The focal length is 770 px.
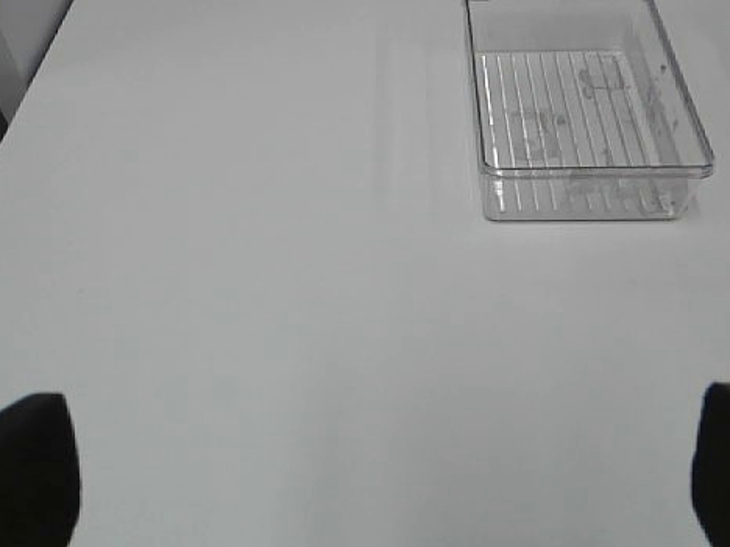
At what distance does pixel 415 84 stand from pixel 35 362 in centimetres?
31.4

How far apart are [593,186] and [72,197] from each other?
1.066 ft

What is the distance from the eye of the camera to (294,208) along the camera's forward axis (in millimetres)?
486

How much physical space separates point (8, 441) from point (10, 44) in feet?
1.734

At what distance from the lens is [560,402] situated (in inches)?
15.56

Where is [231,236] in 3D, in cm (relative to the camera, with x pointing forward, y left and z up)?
(47.2, 8.2, 2.3)

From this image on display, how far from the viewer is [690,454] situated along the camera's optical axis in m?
0.376

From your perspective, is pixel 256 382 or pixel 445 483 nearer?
pixel 445 483

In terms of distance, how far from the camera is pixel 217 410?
39.9cm

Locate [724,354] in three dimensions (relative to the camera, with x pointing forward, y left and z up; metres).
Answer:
(0.410, -0.191, -0.043)

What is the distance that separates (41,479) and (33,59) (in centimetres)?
55.3

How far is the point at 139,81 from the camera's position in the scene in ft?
1.862

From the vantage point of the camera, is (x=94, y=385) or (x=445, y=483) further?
(x=94, y=385)

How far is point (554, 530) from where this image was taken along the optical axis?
0.355 meters

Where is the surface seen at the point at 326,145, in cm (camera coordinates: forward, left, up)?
(52.0, 2.6, 8.7)

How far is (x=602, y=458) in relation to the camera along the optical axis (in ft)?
1.231

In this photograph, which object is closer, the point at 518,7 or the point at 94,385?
the point at 94,385

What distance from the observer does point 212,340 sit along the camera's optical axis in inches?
16.77

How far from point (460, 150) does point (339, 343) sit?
0.562 ft

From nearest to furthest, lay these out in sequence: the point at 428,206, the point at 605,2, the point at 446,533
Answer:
the point at 446,533, the point at 428,206, the point at 605,2

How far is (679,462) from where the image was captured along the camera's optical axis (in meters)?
0.373

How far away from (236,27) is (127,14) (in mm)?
92

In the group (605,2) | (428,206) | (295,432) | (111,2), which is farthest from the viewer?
(111,2)
